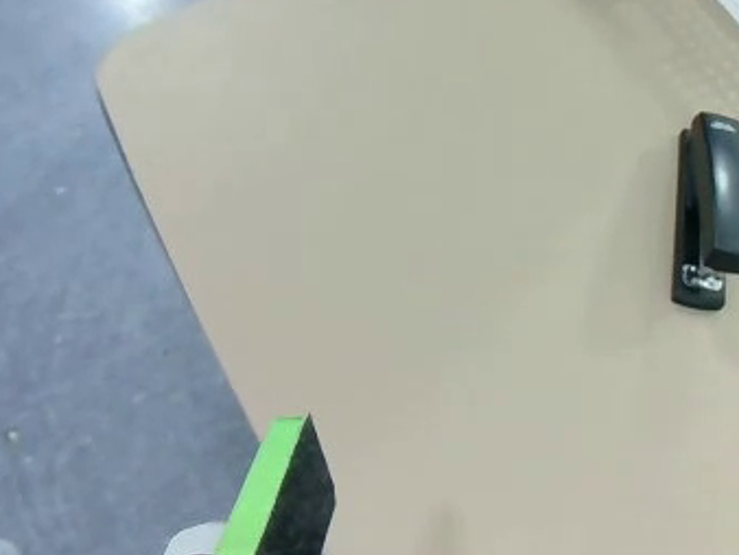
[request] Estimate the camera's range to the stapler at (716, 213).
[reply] ~40.3cm.
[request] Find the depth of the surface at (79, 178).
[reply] ~146.3cm.
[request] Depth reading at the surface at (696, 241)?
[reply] ~44.3cm.
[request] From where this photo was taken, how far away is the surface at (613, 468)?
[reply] ~41.0cm.
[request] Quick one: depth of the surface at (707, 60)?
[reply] ~50.3cm.
